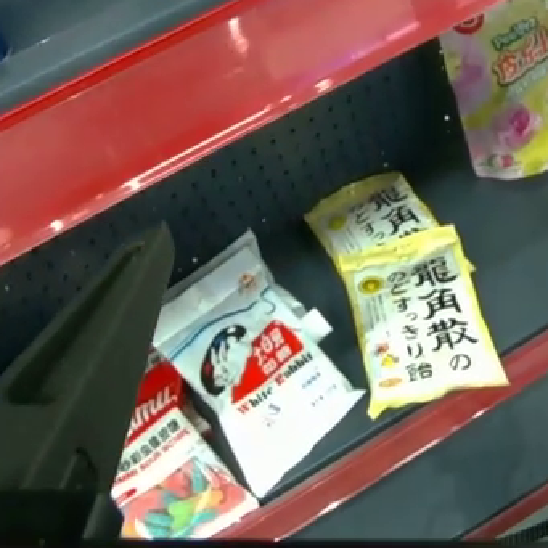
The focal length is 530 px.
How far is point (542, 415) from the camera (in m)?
0.856
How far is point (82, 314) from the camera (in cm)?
9.5
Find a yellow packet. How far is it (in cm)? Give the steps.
Position in the image: (425, 336)
Endpoints: (357, 335), (478, 304)
Size in the image = √((478 - 357)² + (335 - 304)²) = 125 px
Physical size ≈ 12.6 cm
Depth = focal length · physical size / size in the image = 530 · 12.6 / 125 = 53.4 cm
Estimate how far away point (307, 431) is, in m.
0.502
